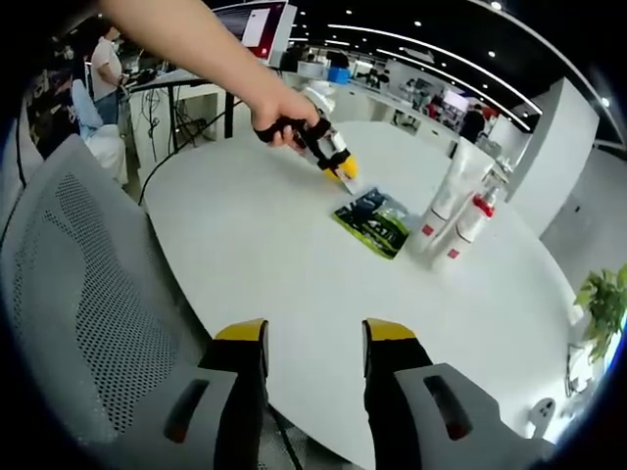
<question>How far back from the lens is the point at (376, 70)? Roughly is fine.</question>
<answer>380 cm</answer>
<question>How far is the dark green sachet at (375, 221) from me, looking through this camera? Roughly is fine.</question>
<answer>33 cm</answer>
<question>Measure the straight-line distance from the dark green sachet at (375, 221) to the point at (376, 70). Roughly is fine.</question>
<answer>546 cm</answer>
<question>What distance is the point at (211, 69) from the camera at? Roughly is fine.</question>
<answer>18 cm</answer>
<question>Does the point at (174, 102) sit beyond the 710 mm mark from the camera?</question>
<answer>yes</answer>
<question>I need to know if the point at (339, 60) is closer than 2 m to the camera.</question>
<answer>no</answer>
